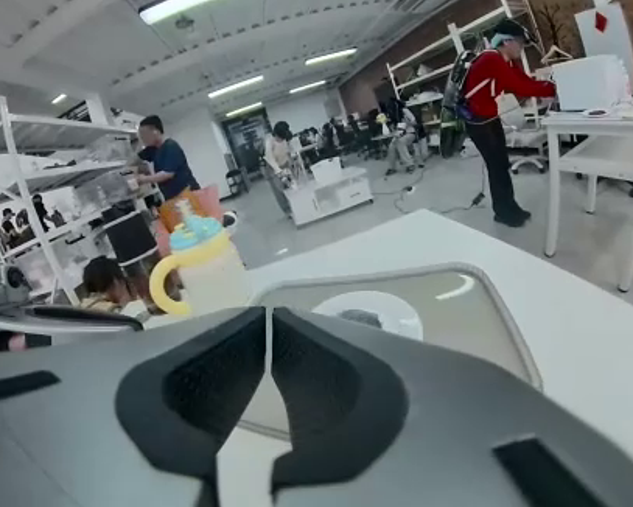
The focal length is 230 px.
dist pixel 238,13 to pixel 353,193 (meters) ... 2.83
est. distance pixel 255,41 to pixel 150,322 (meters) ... 4.09
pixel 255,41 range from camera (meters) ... 2.60
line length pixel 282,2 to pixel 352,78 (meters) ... 3.09
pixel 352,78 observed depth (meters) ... 4.64
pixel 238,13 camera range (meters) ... 1.89
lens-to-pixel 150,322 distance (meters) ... 0.43
